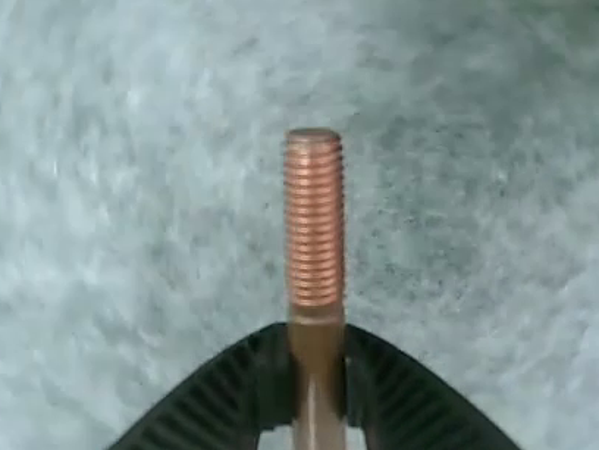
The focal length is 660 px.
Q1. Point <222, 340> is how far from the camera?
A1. about 18.4 centimeters

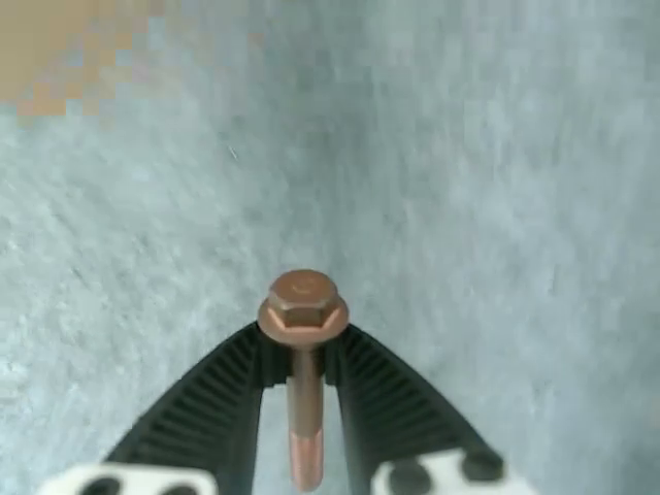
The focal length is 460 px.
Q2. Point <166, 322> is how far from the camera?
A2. about 22.9 centimeters

